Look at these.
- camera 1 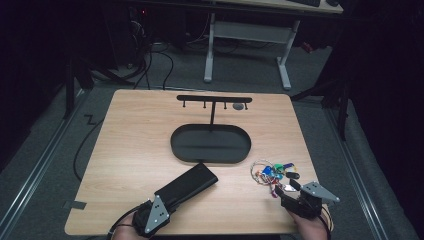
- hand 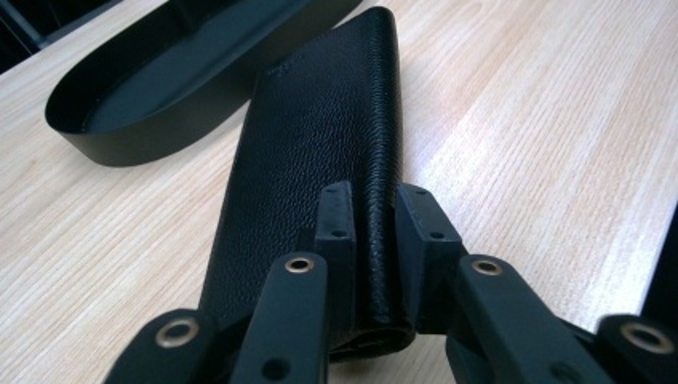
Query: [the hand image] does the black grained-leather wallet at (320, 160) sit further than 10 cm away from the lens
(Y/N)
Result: Y
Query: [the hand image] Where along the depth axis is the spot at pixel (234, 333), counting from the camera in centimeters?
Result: 6.5 cm
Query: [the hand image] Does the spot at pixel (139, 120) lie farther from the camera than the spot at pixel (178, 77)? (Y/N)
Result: N
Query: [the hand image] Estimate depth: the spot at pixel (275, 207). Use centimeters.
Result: 14.2 cm
